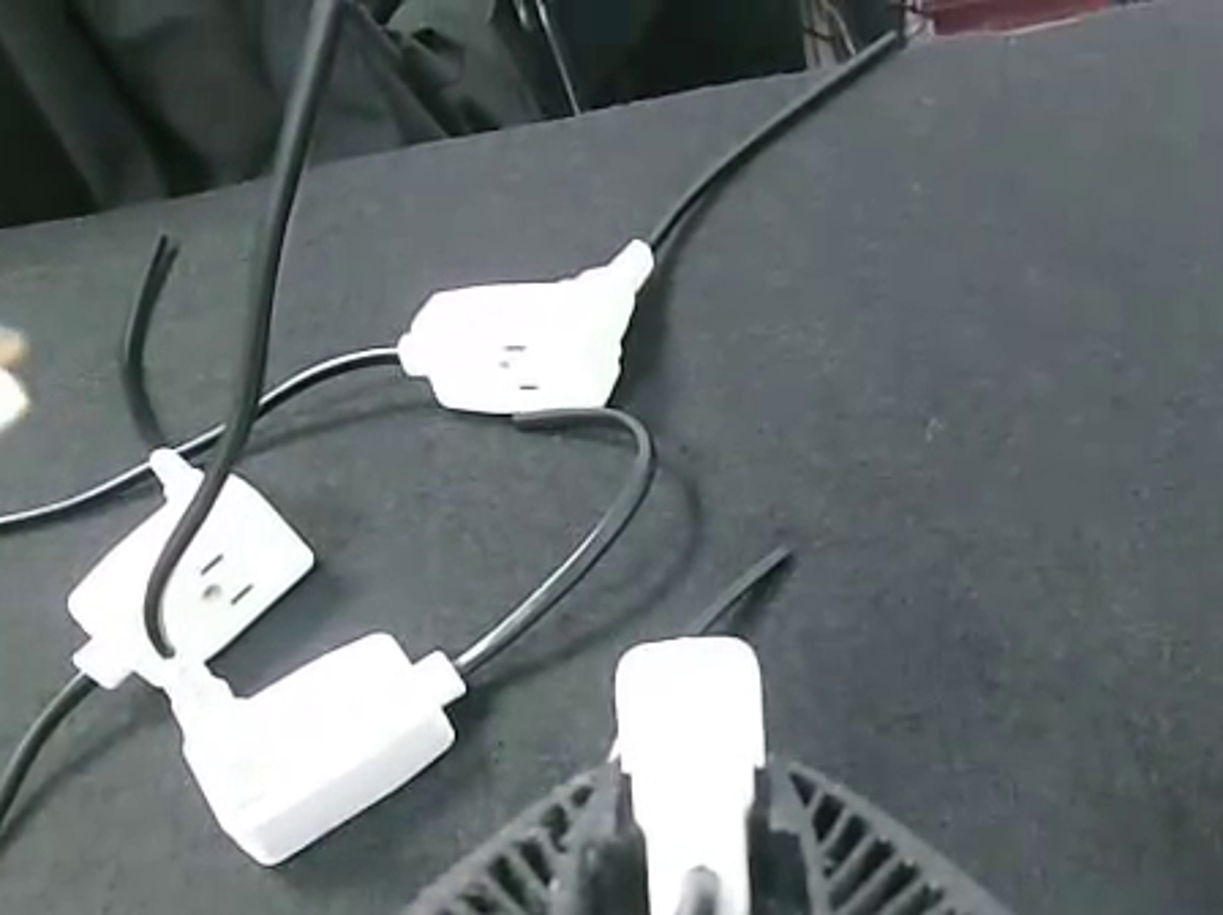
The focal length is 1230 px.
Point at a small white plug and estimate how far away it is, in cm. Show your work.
Location: (690, 733)
Edge pixels: (633, 792), (753, 792)
Apparent size = 753 − 633 = 120 px
Physical size ≈ 1.2 cm
Depth = focal length × physical size ÷ apparent size = 1230 × 1.2 ÷ 120 = 12.3 cm
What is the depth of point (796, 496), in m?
0.295
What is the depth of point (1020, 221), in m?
0.339
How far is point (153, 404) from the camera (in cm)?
36.3
